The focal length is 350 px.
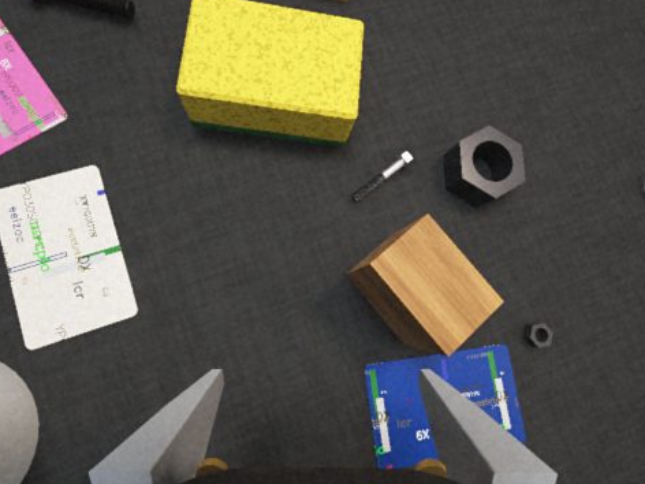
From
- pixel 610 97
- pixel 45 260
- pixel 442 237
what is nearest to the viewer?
pixel 442 237

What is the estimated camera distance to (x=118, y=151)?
0.642ft

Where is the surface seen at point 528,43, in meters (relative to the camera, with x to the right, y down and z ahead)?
(0.143, -0.138, 0.249)

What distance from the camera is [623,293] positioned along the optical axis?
0.22 m

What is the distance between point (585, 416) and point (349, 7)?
11.43 inches

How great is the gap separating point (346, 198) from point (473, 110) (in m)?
0.11

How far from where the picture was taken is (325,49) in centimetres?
18.6

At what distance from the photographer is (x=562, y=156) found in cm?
23.6

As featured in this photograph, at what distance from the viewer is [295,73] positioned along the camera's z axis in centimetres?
18.1

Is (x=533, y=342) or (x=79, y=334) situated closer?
(x=79, y=334)

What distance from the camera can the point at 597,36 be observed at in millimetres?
259

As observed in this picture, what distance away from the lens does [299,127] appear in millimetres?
195

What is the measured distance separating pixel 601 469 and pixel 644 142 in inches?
8.35

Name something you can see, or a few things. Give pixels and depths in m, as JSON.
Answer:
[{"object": "card", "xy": [405, 405], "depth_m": 0.192}, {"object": "block", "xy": [425, 287], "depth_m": 0.153}, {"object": "nut", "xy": [543, 338], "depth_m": 0.208}, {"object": "sponge", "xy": [271, 70], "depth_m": 0.179}, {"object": "bolt", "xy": [383, 175], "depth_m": 0.208}]

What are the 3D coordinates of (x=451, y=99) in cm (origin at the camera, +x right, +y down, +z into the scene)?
(8.4, -9.3, 23.2)

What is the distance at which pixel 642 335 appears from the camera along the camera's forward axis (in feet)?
0.72

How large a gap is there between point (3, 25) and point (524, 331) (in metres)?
0.35

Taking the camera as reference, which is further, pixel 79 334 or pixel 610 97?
pixel 610 97
